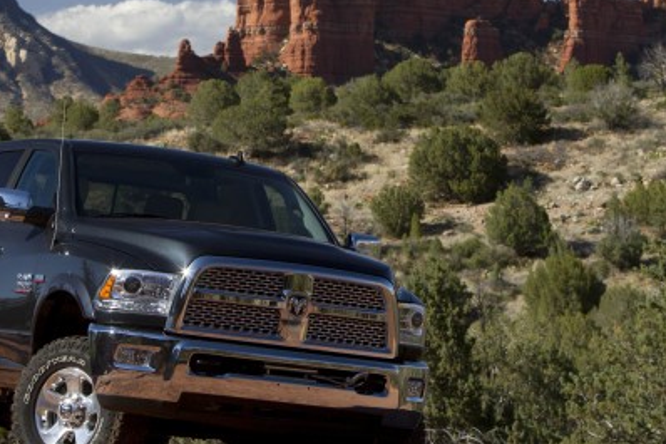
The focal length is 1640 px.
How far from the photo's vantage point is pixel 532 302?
42.1m

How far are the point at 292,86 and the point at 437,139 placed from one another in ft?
88.1

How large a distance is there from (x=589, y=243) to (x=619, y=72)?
26.2m

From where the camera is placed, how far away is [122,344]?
8610 mm

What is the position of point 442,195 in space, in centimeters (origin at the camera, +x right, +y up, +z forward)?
(357, 88, 5362)

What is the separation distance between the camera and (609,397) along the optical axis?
2014 centimetres

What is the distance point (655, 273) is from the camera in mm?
19880

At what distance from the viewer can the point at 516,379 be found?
2832 centimetres

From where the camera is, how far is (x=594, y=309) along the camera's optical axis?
1613 inches

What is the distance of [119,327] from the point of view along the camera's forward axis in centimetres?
869

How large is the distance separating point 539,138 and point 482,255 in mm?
13662

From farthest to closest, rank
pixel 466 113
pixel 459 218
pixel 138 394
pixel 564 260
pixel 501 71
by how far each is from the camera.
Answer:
pixel 501 71 > pixel 466 113 > pixel 459 218 > pixel 564 260 > pixel 138 394

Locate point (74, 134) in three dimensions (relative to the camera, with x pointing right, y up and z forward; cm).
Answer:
(-1164, 392, 7333)

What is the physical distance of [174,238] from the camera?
29.4 feet

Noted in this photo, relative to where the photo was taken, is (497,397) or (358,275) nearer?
(358,275)

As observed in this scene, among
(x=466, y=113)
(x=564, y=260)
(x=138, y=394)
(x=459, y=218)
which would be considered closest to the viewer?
(x=138, y=394)

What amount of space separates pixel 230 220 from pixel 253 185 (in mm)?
465

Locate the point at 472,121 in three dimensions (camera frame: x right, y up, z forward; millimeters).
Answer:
(5300, 3813, 62359)

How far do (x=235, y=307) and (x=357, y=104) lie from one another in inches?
2200

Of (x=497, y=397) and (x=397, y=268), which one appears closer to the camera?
(x=497, y=397)

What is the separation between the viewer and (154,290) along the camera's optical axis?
8.70m

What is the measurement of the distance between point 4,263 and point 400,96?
59.1 metres

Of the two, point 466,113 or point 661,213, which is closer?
point 661,213
